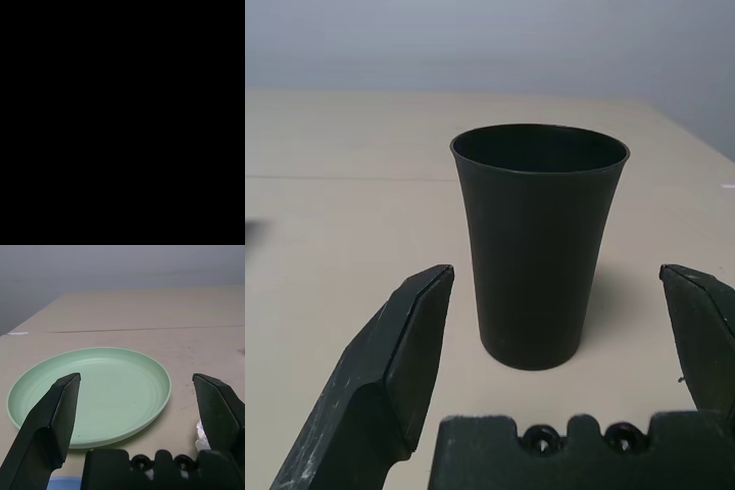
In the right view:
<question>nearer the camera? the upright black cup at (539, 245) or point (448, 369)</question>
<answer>upright black cup at (539, 245)</answer>
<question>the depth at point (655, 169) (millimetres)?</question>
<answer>525</answer>
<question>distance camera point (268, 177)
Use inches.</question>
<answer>19.1</answer>
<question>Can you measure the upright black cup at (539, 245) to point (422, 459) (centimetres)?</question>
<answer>10.9</answer>
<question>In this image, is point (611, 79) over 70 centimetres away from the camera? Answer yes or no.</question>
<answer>Yes.</answer>
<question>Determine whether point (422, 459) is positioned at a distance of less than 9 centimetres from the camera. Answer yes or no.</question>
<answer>No.</answer>
